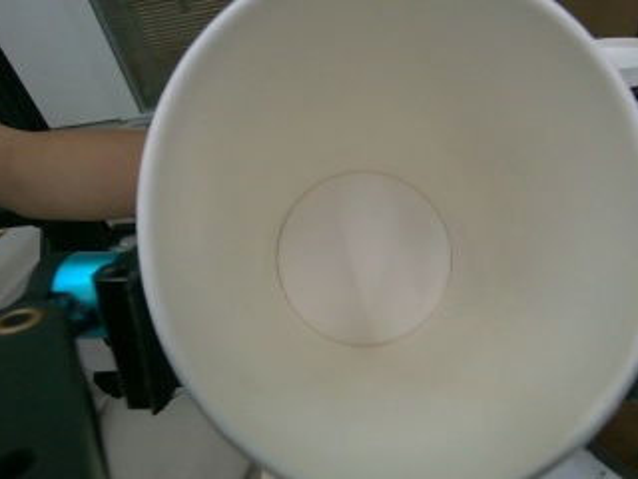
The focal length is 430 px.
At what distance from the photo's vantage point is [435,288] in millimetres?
113

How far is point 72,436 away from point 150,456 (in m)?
0.414

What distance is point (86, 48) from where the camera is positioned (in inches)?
97.03

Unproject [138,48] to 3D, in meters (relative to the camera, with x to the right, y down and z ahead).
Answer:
(-1.009, -1.070, 2.476)

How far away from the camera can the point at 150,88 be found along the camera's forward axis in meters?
2.612

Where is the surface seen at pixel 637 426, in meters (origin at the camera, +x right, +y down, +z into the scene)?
(0.141, 0.082, 0.183)

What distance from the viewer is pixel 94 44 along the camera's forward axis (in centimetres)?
245.6

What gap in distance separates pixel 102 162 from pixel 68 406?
15.69 inches

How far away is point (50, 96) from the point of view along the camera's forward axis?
2612 mm

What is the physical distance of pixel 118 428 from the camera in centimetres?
43.3

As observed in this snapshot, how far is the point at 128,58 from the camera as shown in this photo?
8.232 ft

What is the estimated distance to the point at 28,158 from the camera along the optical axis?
39.9 centimetres

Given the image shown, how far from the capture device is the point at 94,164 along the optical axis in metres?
0.401

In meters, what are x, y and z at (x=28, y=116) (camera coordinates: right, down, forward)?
(-0.876, -0.372, 1.351)

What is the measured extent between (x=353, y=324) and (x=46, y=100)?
10.162 feet

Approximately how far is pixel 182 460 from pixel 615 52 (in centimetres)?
43.6

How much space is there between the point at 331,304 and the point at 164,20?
8.902 feet
